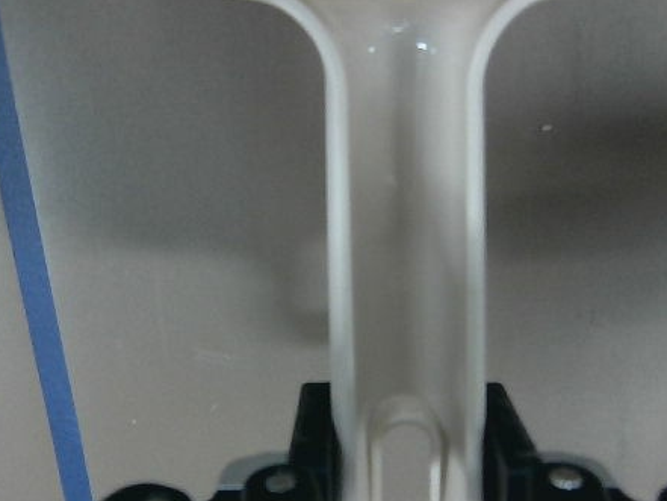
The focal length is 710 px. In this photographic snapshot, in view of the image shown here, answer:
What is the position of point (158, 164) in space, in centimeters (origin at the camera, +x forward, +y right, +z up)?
(21.0, -5.2, 2.5)

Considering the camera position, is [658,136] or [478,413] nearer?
[478,413]

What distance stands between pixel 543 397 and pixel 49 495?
172 millimetres

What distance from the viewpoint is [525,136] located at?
20.4 cm

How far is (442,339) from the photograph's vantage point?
0.145 m

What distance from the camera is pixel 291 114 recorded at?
0.204 m

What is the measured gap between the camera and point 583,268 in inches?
8.51

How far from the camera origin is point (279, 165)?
0.686 ft

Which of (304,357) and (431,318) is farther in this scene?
(304,357)

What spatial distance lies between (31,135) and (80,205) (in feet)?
0.079

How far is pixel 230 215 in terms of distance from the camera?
21.4 centimetres

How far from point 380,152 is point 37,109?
110 mm

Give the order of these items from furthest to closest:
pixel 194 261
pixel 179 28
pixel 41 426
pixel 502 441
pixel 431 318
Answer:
1. pixel 41 426
2. pixel 194 261
3. pixel 179 28
4. pixel 431 318
5. pixel 502 441

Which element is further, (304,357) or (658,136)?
(304,357)

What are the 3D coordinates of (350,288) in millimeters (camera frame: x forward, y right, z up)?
(142, 3, -8)

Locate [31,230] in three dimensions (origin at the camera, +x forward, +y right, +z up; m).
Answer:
(0.218, -0.092, 0.006)

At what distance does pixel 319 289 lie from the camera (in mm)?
221

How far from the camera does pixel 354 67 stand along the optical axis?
0.153m

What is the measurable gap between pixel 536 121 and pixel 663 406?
105 mm

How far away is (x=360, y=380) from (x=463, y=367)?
22mm

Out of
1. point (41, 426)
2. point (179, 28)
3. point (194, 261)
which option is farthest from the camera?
point (41, 426)

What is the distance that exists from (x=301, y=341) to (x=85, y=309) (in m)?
0.069

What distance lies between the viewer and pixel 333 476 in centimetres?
13.6
